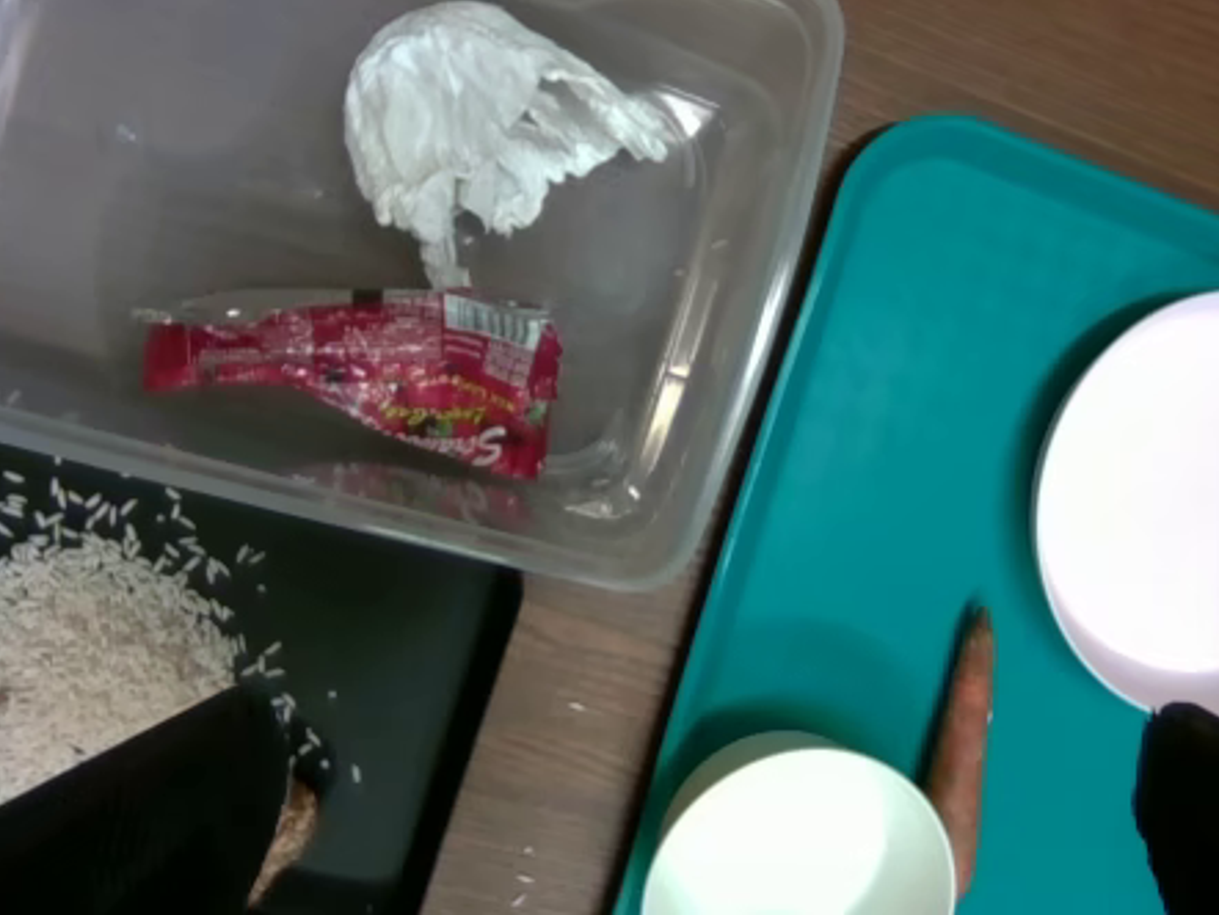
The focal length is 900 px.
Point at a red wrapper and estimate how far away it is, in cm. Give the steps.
Position in the image: (368, 376)
Edge pixels: (180, 308), (555, 401)
Size in pixels = sqrt((555 - 180)^2 + (401 - 308)^2) = 386 px
Actual size ≈ 12.1 cm
Depth = focal length * actual size / size in pixels = 900 * 12.1 / 386 = 28.2 cm
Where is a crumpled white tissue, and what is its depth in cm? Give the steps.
Position in the image: (478, 114)
Edge pixels: (434, 7), (550, 187)
Size in pixels = sqrt((550 - 434)^2 + (187 - 7)^2) = 214 px
Actual size ≈ 6.8 cm
Depth = focal length * actual size / size in pixels = 900 * 6.8 / 214 = 28.6 cm
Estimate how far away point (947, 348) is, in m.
0.374
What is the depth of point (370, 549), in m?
0.336
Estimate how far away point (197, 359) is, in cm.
28.0
